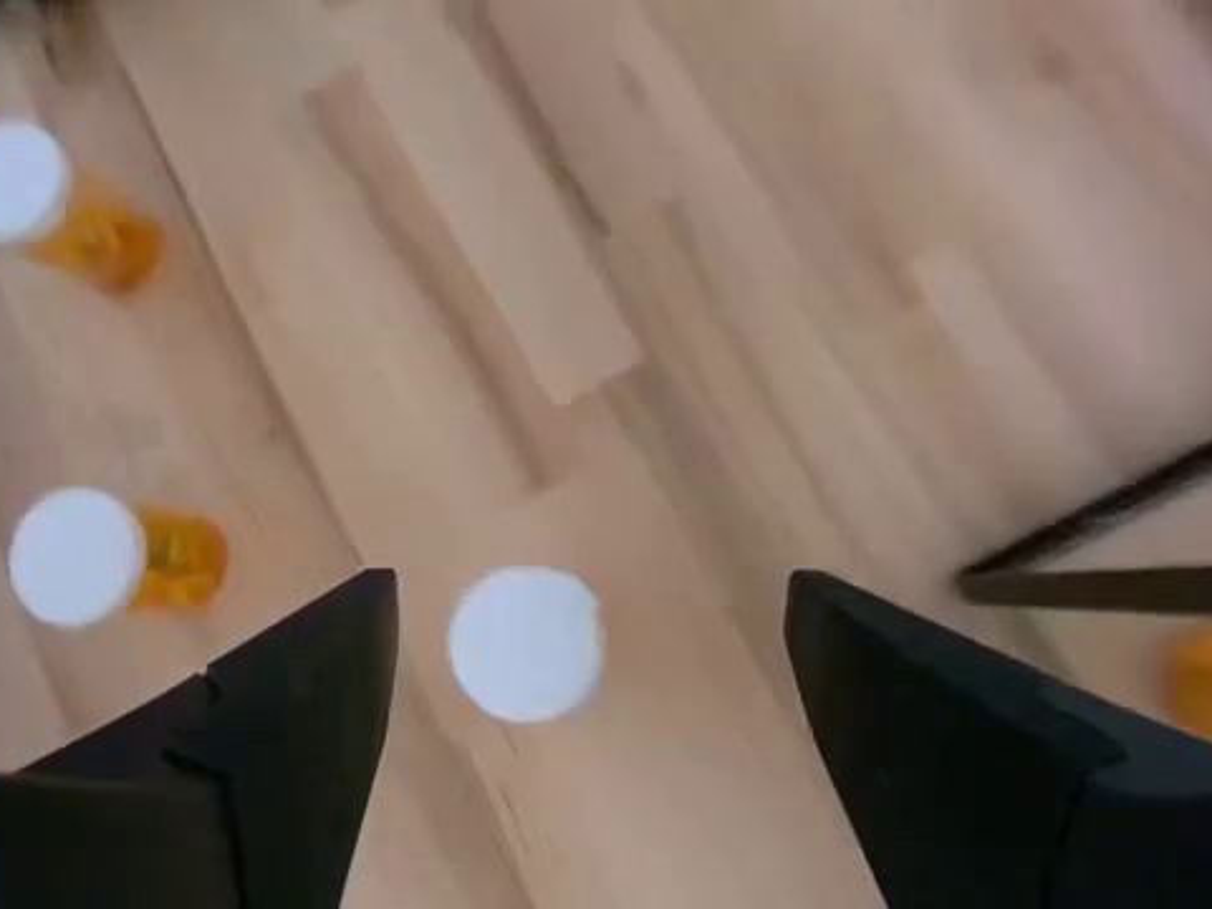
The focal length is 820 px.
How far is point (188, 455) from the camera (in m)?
0.339
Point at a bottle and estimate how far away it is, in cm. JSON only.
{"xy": [29, 203], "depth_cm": 29.5}
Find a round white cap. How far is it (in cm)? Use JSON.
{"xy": [526, 629], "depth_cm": 24.0}
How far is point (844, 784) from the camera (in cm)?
9.1
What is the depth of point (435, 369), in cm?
32.7
